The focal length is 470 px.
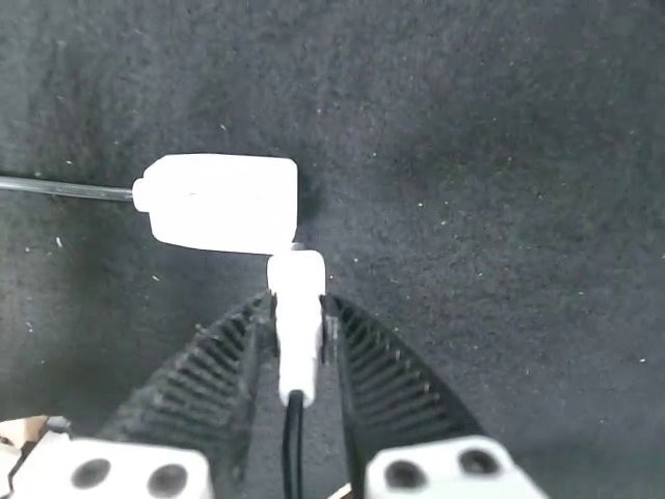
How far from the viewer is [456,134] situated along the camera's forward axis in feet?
0.513

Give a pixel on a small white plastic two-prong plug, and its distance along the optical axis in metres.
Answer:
[296,279], 0.123 metres

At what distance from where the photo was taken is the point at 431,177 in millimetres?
164

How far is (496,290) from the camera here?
7.22 inches

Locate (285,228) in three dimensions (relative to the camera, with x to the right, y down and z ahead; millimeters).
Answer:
(-14, -5, 155)

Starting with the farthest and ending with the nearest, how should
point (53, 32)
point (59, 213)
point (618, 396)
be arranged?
point (618, 396)
point (59, 213)
point (53, 32)

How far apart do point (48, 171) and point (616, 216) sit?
0.203m

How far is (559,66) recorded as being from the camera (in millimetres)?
145

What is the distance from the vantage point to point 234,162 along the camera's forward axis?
0.155 meters

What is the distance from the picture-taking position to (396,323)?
19.4cm

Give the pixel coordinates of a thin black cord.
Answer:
(293, 448)

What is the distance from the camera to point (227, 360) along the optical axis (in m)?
0.100

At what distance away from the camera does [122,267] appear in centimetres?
18.9

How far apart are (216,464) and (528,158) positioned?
0.134 m

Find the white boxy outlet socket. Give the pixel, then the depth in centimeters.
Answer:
[220, 203], 15.2 centimeters

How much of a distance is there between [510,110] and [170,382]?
0.419 ft

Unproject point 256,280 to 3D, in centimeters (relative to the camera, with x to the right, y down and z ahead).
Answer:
(-2.8, 1.5, 18.8)

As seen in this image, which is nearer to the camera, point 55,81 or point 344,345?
point 344,345

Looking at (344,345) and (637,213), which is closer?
(344,345)
